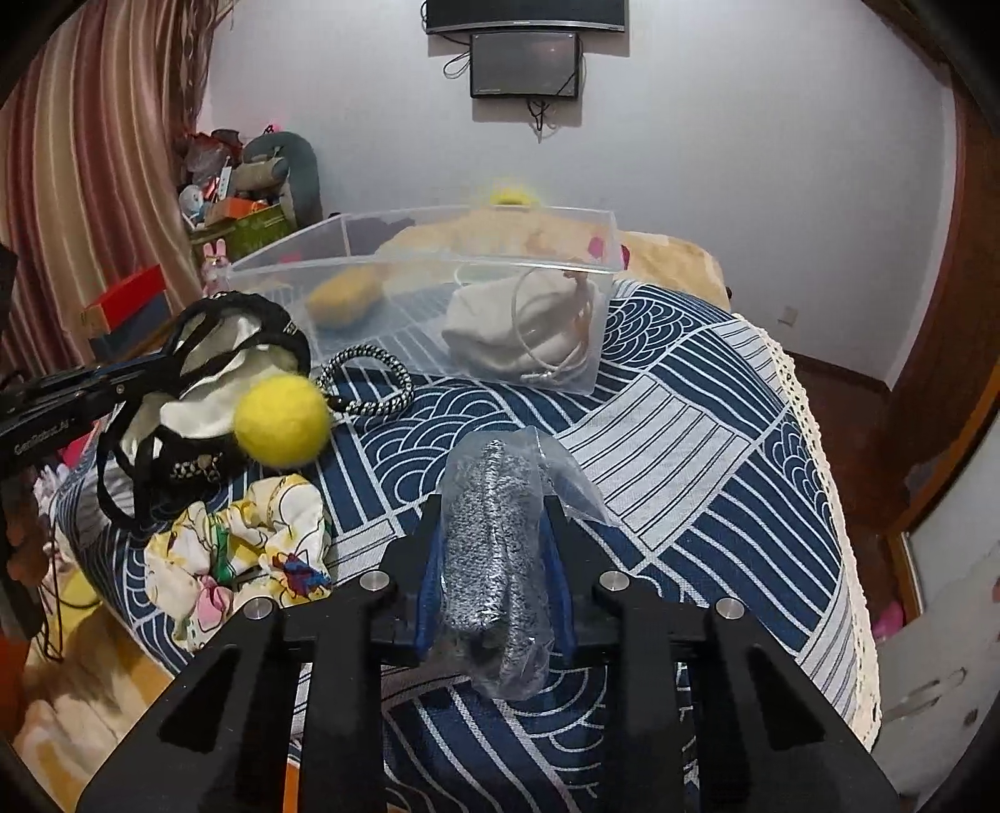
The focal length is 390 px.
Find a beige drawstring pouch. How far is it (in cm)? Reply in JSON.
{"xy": [500, 325], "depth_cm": 18.7}
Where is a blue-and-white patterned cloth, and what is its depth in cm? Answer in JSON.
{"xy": [700, 438], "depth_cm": 16.0}
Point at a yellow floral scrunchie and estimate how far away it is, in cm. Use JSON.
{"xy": [244, 550], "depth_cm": 12.1}
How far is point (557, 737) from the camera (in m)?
0.078
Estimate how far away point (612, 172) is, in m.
1.195
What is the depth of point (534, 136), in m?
1.173
